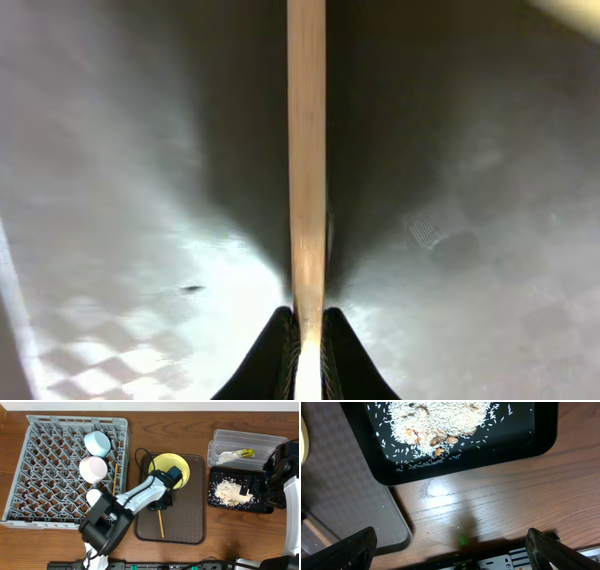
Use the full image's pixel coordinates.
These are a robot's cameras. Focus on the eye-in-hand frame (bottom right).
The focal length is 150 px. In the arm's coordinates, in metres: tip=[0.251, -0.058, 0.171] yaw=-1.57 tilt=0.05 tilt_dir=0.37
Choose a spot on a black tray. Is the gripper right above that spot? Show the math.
Black tray: at (534, 439)
Spot straight below the gripper: (451, 470)
Error right in the picture ≈ 0.131 m
Error up in the picture ≈ 0.046 m
Picture right, in the arm's axes = (cos(yaw), sin(yaw)) = (cos(-1.57), sin(-1.57)) = (0.001, -1.000)
Picture up, in the arm's axes = (-sin(yaw), cos(yaw)) = (1.000, 0.001)
Move = error right * picture right + error up * picture up = 0.131 * (0.001, -1.000) + 0.046 * (1.000, 0.001) = (0.046, -0.131) m
Goal = tip + move = (0.251, -0.058) + (0.046, -0.131) = (0.297, -0.189) m
Length of the move = sqrt(0.046^2 + (-0.131)^2) = 0.139 m
Lined up (within 0.02 m)? 0.139 >= 0.02, so no
